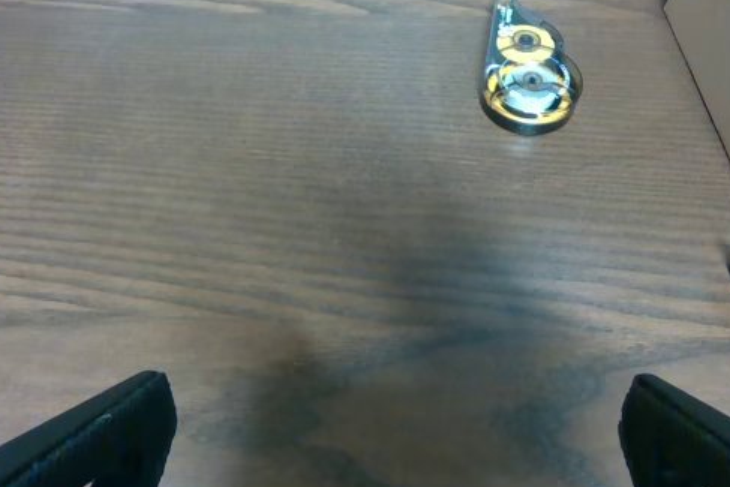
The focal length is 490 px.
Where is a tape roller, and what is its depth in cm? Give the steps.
Location: (531, 90)
Endpoints: (486, 55), (578, 69)
Apparent span = √((578 - 486)² + (69 - 55)²) = 93 px
Actual span ≈ 4.5 cm
Distance = focal length × actual span / apparent span = 490 × 4.5 / 93 = 23.7 cm
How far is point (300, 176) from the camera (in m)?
0.221
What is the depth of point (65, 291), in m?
0.196
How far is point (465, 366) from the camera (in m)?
0.178
